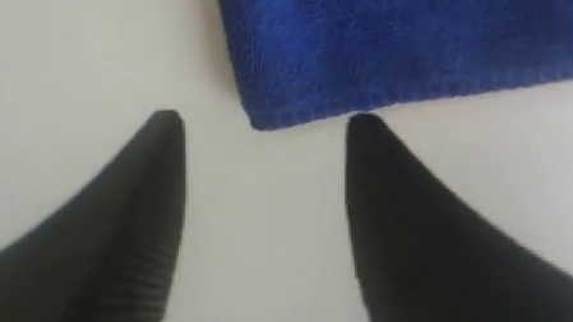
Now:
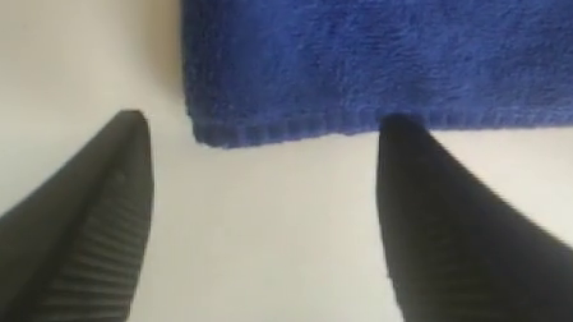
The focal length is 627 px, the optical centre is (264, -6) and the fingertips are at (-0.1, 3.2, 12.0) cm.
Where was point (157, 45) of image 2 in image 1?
[216, 57]
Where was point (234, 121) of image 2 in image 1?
[271, 111]
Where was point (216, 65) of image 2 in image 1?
[251, 74]
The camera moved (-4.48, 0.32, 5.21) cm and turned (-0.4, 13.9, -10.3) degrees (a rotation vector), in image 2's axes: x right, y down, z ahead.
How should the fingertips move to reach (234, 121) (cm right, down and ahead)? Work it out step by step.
Same point in image 1: (271, 111)
Lens distortion: small
Without the rotation = (271, 111) rotated by (0.4, -13.9, 10.3) degrees = (96, 95)
Parallax in x = 96 - 234 = -138 px
Pixels from centre = 96 - 264 = -168 px
Depth = (focal length * move right - pixels from centre * move ahead) / parallax = (627 * (-4.48) - (-168) * 5.21) / (-138) = (-2808.96 - (-875.28)) / (-138) = -1933.68 / (-138) = 14.0 cm
Right of the camera = (x - centre x) * depth / focal length = (234 - 264) * 14.0 / 627 = -0.7 cm
Down from the camera = (y - centre y) * depth / focal length = (121 - (-6)) * 14.0 / 627 = 2.8 cm
From the fingertips = (right, down, depth) - fingertips = (-0.7, 2.8, 14.0) - (-0.1, 3.2, 12.0) = (-0.6, -0.4, 2.0) cm
Would the fingertips close on that exact spot? no
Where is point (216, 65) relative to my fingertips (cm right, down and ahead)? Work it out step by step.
Same point in image 1: (251, 74)
Lens distortion: small
Without the rotation = (251, 74) rotated by (0.4, -13.9, 10.3) degrees = (81, 55)
Parallax in x = 81 - 216 = -135 px
Pixels from centre = 81 - 264 = -183 px
Depth = (focal length * move right - pixels from centre * move ahead) / parallax = (627 * (-4.48) - (-183) * 5.21) / (-135) = (-2808.96 - (-953.43)) / (-135) = -1855.53 / (-135) = 13.7 cm
Right of the camera = (x - centre x) * depth / focal length = (216 - 264) * 13.7 / 627 = -1.0 cm
Down from the camera = (y - centre y) * depth / focal length = (65 - (-6)) * 13.7 / 627 = 1.6 cm
From the fingertips = (right, down, depth) - fingertips = (-1.0, 1.6, 13.7) - (-0.1, 3.2, 12.0) = (-0.9, -1.6, 1.7) cm
Would the fingertips close on that exact spot? no
